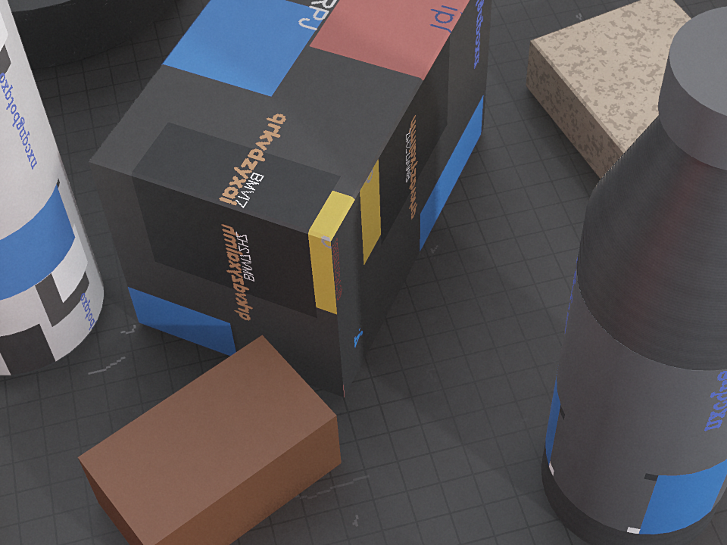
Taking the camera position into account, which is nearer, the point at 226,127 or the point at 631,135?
the point at 226,127

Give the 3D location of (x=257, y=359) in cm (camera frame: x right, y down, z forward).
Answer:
(-3.0, 2.4, 34.2)

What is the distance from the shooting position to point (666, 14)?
1.400 ft

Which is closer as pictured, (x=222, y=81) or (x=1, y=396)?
(x=222, y=81)

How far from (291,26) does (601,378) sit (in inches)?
5.53

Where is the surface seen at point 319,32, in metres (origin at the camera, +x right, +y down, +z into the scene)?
(-0.012, -0.068, 0.349)

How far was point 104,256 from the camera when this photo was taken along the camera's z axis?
40.0 centimetres

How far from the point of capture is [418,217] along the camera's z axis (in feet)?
1.246

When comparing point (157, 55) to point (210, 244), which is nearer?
point (210, 244)

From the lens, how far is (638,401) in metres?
0.272

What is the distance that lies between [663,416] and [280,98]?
5.25 inches

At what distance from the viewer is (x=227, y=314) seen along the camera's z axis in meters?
0.355

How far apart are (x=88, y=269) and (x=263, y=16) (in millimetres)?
91

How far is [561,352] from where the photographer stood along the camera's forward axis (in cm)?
30.1

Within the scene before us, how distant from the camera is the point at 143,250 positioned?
1.138 feet

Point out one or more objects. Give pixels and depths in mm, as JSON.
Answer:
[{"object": "box", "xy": [293, 170], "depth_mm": 318}]

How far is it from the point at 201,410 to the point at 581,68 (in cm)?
17.6

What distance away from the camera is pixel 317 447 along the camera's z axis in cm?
33.6
